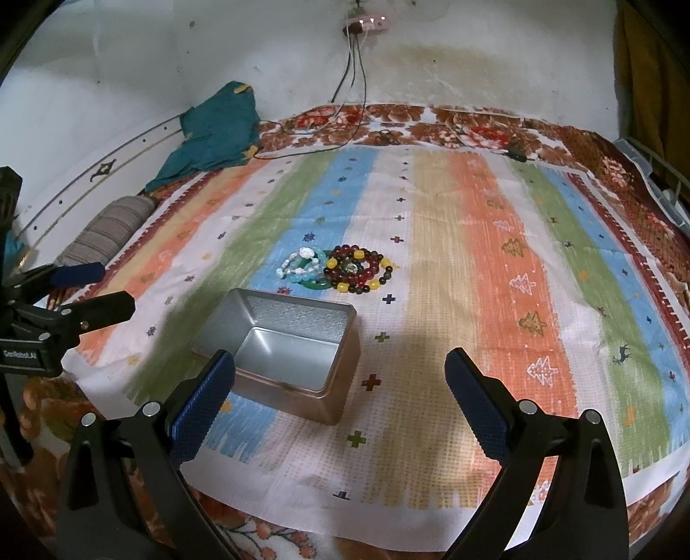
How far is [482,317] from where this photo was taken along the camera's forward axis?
0.281 m

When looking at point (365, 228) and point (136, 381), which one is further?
point (365, 228)

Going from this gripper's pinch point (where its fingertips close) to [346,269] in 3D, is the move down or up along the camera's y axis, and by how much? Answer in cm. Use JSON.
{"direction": "up", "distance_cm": 5.3}

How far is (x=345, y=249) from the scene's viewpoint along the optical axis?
0.374 metres

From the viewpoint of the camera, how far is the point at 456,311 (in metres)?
0.291

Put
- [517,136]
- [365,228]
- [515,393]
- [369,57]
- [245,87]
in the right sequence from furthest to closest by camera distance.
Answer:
[245,87] > [369,57] > [517,136] > [365,228] > [515,393]

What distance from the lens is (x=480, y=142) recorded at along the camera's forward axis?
685 millimetres

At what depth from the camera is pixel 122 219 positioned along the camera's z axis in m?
0.565

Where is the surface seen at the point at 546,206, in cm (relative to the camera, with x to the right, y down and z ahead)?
(43.6, -16.2, 43.4)

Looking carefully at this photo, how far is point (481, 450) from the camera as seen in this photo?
17.1 cm

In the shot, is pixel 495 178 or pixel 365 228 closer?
pixel 365 228

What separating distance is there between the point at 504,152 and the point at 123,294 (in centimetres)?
90.7

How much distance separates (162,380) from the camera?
0.833ft

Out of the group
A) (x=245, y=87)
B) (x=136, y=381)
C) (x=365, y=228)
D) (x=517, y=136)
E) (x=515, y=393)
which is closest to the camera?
(x=515, y=393)

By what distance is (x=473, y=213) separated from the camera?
16.61 inches

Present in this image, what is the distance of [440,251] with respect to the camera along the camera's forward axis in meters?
0.366

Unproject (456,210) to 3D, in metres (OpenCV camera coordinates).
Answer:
(0.201, -0.126, 0.432)

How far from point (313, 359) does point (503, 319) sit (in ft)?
0.739

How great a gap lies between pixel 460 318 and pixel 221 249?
15.73 inches

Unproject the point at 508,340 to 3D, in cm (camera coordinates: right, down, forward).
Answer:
(18.5, 6.6, 25.3)

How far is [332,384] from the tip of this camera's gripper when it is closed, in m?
0.068

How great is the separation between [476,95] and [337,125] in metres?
0.569

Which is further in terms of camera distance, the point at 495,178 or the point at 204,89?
the point at 204,89

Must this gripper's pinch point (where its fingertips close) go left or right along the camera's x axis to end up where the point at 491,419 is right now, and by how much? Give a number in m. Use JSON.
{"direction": "right", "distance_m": 0.045}

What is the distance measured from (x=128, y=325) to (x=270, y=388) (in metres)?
0.328

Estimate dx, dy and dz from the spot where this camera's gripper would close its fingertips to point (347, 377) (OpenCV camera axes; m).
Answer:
(0.002, 0.049, 0.098)

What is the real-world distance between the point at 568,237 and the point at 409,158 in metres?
0.445
